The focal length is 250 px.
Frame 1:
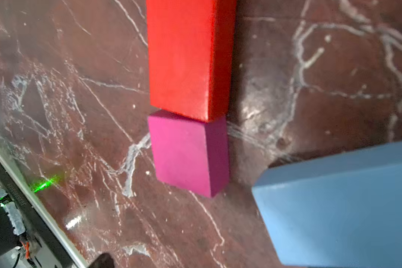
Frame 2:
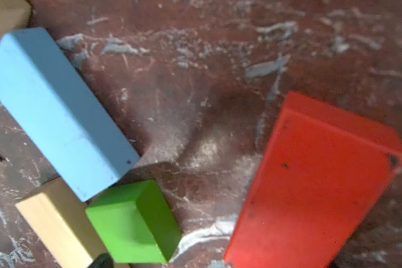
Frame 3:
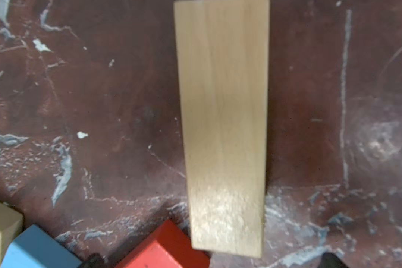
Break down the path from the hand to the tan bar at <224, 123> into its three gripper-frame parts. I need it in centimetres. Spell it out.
Right by zero centimetres, then up by five centimetres, then forward by one centimetre
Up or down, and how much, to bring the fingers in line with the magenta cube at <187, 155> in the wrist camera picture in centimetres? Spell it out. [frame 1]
Up by three centimetres
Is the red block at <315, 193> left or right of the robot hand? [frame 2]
Right
